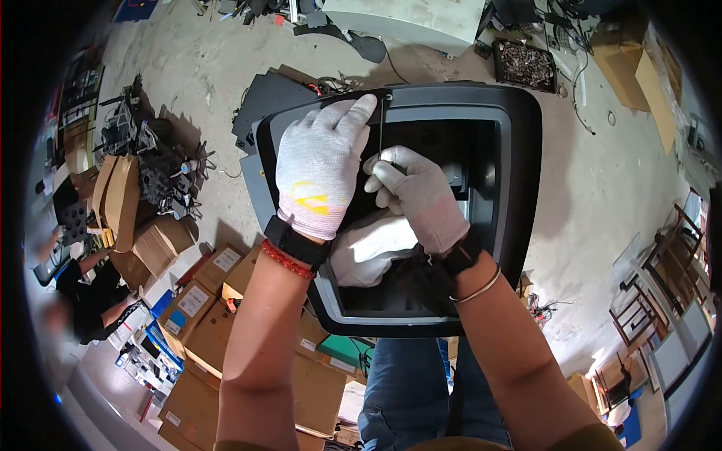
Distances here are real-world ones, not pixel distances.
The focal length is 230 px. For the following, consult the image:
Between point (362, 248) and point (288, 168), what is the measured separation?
0.876 ft

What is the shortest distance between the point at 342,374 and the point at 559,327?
1.425 meters

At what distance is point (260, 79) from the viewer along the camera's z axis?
622 millimetres

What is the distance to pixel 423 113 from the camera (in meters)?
0.221

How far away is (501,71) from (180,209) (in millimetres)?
1584

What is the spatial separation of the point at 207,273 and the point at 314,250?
105.5 cm

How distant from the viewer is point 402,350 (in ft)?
1.564

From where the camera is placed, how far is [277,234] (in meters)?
0.189

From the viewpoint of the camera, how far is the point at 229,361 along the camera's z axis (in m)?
0.189

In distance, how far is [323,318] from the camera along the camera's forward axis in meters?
0.397

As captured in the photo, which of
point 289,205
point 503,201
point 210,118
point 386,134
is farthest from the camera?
point 210,118

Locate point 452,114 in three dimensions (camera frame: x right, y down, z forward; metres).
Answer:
(0.085, -0.137, 0.215)

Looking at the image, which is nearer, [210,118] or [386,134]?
[386,134]

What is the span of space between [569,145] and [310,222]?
3.261 ft

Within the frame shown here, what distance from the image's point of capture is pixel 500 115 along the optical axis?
20.2 cm

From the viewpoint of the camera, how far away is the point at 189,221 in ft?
3.548

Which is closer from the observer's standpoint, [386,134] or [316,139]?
[316,139]

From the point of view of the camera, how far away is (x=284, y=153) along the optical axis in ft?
0.599

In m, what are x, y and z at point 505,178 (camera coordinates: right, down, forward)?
(0.159, -0.076, 0.241)

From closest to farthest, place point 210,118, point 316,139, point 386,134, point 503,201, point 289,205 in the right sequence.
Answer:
1. point 316,139
2. point 289,205
3. point 503,201
4. point 386,134
5. point 210,118

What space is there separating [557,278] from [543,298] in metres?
0.175

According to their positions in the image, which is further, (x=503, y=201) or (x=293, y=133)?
(x=503, y=201)

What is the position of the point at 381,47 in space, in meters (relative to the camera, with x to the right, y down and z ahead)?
(0.022, -0.667, 0.591)
